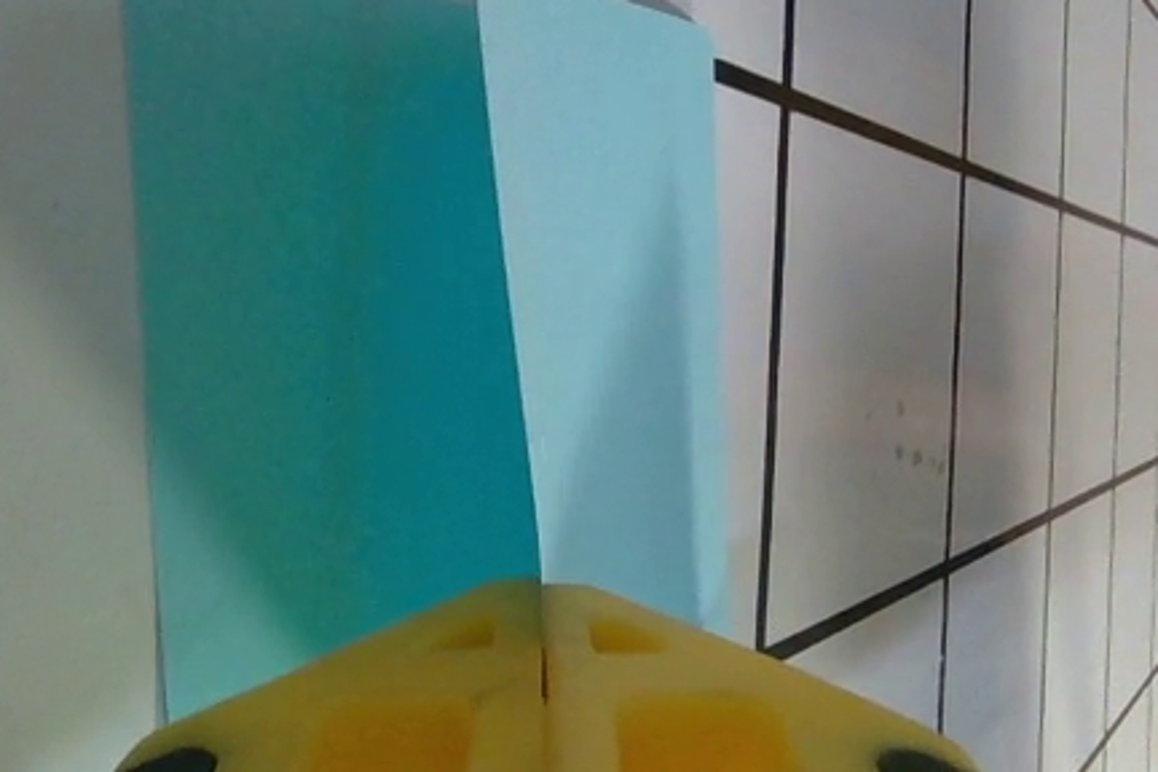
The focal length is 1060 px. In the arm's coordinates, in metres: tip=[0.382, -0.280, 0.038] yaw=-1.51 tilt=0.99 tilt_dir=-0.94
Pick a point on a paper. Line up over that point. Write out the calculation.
Paper: pixel (336, 331)
Where the gripper would land: (326, 581)
Error right in the picture ≈ 0.001 m
Error up in the picture ≈ 0.027 m
Picture right, in the arm's axes = (cos(yaw), sin(yaw)) = (cos(-1.51), sin(-1.51)) = (0.061, -0.998)
Picture up, in the arm's axes = (-sin(yaw), cos(yaw)) = (0.998, 0.061)
Move = error right × picture right + error up × picture up = 0.001 × (0.061, -0.998) + 0.027 × (0.998, 0.061) = (0.027, 0.001) m
Goal = tip + move = (0.382, -0.280) + (0.027, 0.001) = (0.409, -0.279) m
Distance to move = √(0.027² + 0.001²) = 0.027 m
Lined up already (within 0.02 m)? 0.027 ≥ 0.02, so no
